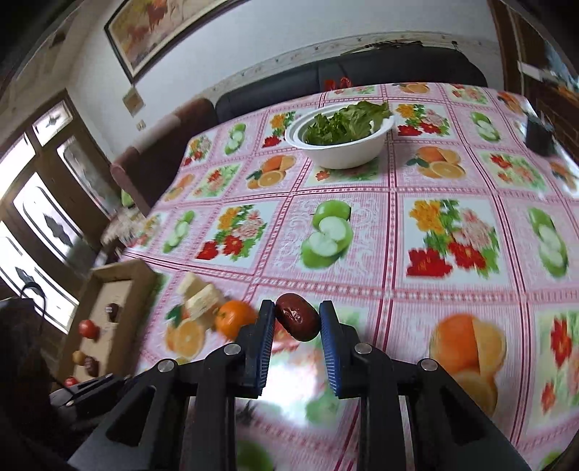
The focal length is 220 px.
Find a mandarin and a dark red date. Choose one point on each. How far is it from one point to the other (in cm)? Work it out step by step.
Mandarin: pixel (235, 319), depth ~ 16.0 cm
Dark red date: pixel (297, 321), depth ~ 11.4 cm
Difference in the image plane ~ 4.9 cm
Depth difference = 16.0 - 11.4 = 4.6 cm
Straight-line distance = sqrt(difference in the image plane**2 + depth difference**2) = sqrt(4.9**2 + 4.6**2) = 6.7 cm
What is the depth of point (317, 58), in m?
1.092
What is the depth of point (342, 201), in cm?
23.8
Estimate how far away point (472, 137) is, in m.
0.234
